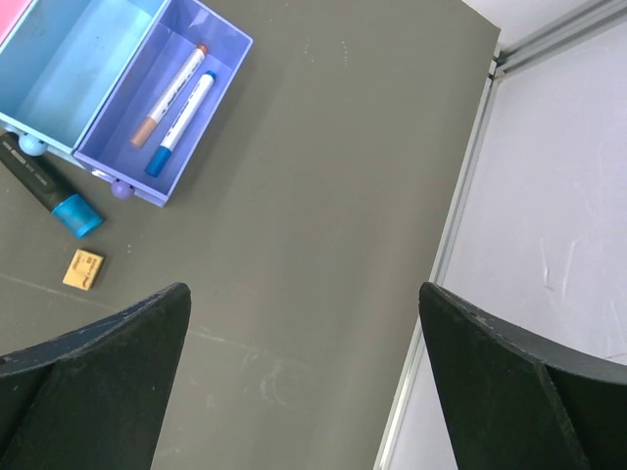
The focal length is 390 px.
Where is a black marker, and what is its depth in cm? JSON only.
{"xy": [35, 173], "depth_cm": 33.1}
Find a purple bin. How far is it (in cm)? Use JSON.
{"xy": [188, 24], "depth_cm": 36.2}
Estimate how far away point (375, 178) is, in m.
0.471
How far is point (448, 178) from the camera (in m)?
0.513
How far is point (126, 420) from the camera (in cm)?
9.7
